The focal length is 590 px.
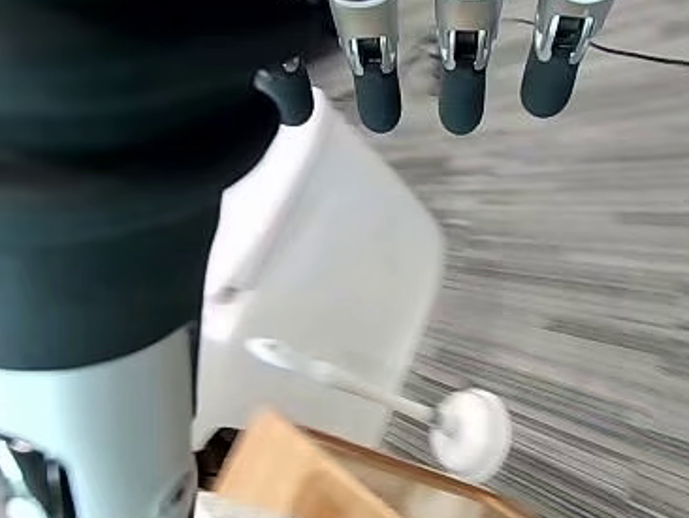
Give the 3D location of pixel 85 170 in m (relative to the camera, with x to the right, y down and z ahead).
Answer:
(-0.024, -0.008, 0.059)

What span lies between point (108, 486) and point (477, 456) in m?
0.842

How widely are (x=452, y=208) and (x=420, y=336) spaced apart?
11.89 inches

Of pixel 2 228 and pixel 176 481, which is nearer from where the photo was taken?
pixel 2 228

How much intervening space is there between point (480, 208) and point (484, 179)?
6.7 cm

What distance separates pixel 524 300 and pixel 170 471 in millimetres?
919

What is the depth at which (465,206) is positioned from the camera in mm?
1186

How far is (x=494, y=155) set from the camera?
118.1 cm

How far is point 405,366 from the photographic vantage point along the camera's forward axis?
1.043m

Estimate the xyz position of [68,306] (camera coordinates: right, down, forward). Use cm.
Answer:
(-2.8, 0.5, 6.5)

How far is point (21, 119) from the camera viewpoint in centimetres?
5.4

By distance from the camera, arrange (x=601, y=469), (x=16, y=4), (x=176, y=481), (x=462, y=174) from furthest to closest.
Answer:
1. (x=462, y=174)
2. (x=601, y=469)
3. (x=176, y=481)
4. (x=16, y=4)

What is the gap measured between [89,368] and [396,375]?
0.988 m

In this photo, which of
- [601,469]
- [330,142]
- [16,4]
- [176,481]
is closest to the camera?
[16,4]

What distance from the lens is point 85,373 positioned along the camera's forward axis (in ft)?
0.228

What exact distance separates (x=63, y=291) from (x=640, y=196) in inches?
36.17

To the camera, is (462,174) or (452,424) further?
(462,174)

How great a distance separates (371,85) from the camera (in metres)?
0.165

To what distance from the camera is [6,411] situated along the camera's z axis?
70mm

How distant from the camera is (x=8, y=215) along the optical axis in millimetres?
59

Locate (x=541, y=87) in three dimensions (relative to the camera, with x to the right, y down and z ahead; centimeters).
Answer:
(5.8, -5.1, 17.1)

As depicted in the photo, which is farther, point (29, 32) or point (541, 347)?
point (541, 347)

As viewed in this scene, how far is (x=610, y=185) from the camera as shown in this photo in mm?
899
